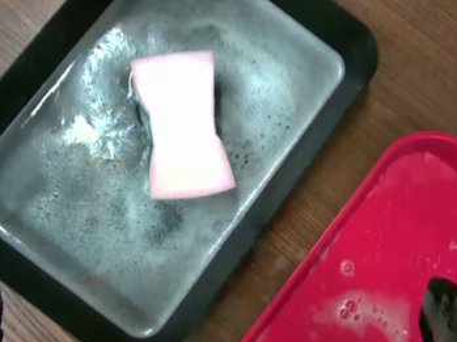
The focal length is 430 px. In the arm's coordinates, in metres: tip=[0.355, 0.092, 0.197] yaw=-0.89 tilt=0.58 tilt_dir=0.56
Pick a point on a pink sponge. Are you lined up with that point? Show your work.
Pink sponge: at (182, 125)
Spot straight below the gripper: (184, 236)
Error right in the picture: about -0.003 m
Error up in the picture: about 0.072 m
Picture right, in the arm's axes = (cos(yaw), sin(yaw)) = (cos(-0.89), sin(-0.89)) = (0.629, -0.777)
Picture up, in the arm's axes = (-sin(yaw), cos(yaw)) = (0.777, 0.629)
Move = error right * picture right + error up * picture up = -0.003 * (0.629, -0.777) + 0.072 * (0.777, 0.629) = (0.054, 0.048) m
Target = tip + move = (0.355, 0.092) + (0.054, 0.048) = (0.409, 0.140) m
Length of the move = sqrt(0.054^2 + 0.048^2) = 0.072 m
Lined up (within 0.02 m)? 0.072 >= 0.02, so no
